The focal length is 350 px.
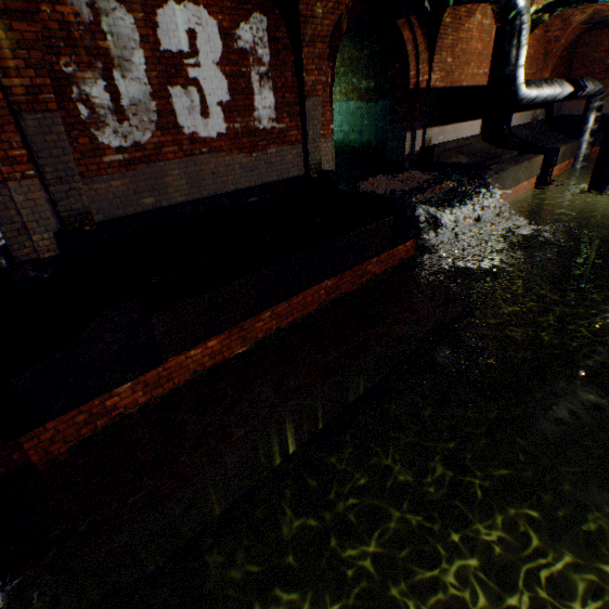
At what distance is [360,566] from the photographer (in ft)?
20.5

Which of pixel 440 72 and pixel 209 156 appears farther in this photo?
pixel 440 72

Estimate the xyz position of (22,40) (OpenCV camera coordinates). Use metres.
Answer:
(-3.38, -3.16, 4.01)

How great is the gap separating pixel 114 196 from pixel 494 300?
12.3 m

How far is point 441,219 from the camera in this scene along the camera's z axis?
9.06m

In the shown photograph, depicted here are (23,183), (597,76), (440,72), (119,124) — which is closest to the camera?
(23,183)

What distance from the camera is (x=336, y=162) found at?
13.0 m

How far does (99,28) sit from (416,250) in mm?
7080

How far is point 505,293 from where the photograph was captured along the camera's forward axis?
1306 cm

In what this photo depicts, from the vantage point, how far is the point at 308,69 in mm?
6874

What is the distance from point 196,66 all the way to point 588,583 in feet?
35.8

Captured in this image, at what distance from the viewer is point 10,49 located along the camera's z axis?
3984 millimetres

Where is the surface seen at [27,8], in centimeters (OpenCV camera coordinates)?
(-322, -346, 390)

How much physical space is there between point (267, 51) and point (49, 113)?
13.2ft

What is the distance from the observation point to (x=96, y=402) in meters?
4.12

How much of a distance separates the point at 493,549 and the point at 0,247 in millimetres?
11243

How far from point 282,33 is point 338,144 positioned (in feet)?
22.5

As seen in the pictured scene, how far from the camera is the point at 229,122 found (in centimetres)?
638

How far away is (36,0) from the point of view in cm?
390

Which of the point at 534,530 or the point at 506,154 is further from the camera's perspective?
the point at 506,154

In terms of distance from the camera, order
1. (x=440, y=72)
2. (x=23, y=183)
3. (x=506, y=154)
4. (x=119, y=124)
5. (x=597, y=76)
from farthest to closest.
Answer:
(x=597, y=76)
(x=506, y=154)
(x=440, y=72)
(x=119, y=124)
(x=23, y=183)

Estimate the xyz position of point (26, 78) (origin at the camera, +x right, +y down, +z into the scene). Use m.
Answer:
(-3.45, -2.81, 4.19)

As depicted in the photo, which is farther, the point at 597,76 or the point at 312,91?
the point at 597,76
